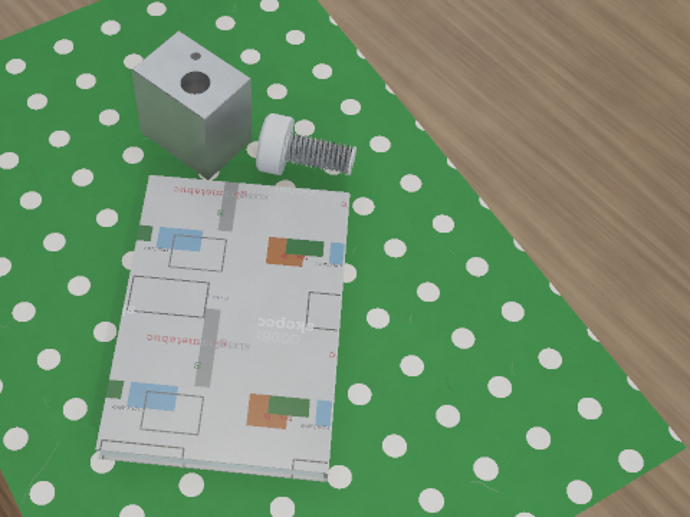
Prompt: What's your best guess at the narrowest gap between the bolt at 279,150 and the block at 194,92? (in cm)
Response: 1.1 centimeters

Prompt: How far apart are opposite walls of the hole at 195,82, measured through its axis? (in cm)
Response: 1.9 centimeters

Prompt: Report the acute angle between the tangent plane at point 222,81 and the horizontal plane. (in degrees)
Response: 0°

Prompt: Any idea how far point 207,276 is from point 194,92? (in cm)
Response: 12.3 centimeters

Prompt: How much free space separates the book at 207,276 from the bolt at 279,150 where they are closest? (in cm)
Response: 1.0 centimeters

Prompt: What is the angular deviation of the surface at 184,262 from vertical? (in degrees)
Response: 90°

